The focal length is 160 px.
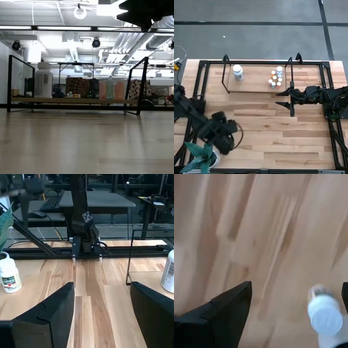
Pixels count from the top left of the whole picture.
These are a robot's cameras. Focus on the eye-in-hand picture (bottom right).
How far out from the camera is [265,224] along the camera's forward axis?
0.326 meters

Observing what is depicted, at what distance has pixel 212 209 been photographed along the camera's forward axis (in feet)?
1.147

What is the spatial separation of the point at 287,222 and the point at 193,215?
7.97 inches

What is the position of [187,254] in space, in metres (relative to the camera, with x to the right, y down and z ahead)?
(-0.160, -0.013, 0.377)

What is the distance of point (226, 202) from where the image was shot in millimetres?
340

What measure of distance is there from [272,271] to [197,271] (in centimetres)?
17.2

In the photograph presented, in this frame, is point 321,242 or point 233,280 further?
point 233,280

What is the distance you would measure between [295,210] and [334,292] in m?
0.190

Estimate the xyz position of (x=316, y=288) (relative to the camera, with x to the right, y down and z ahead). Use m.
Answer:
(0.119, 0.058, 0.320)

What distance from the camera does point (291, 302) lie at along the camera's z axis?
337 mm

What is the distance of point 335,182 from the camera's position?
279 mm

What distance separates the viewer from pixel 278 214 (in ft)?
1.040

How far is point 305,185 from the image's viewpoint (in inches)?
11.58

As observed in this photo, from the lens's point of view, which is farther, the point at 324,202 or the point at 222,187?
the point at 222,187

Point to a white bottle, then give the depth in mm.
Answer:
[325,315], 239 mm

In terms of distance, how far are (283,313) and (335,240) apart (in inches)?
7.61

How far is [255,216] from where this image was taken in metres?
0.329

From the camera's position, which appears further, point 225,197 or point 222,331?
point 225,197
